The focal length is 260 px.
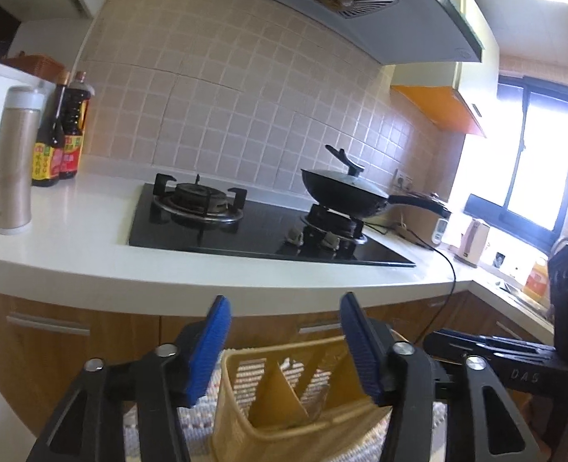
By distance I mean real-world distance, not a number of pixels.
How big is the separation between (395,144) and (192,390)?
132.6 centimetres

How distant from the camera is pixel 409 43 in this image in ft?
2.256

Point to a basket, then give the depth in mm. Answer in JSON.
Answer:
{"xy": [286, 432], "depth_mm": 113}

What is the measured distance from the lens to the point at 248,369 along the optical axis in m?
0.172

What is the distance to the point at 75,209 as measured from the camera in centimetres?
35.2

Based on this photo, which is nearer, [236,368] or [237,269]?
[236,368]

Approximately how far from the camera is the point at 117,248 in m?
0.294

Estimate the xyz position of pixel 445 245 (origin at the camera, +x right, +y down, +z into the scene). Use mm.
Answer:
(998, 86, 1357)

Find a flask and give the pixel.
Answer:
(16, 161)

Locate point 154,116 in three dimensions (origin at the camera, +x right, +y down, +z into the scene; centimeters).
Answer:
(-40.2, -35.7, 67.0)

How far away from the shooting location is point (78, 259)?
0.235 meters

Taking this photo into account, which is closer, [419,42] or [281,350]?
[281,350]

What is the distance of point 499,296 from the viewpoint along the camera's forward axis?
685 mm

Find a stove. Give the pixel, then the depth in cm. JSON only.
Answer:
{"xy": [261, 232], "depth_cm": 54.5}

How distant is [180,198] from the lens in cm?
52.8

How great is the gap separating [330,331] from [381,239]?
0.546 meters

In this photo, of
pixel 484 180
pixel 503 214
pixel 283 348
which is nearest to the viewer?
pixel 283 348

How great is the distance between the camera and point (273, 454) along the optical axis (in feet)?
0.414

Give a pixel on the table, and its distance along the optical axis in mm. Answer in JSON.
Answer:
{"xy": [99, 252], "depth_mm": 267}

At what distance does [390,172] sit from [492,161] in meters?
0.787

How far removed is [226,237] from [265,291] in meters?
0.161
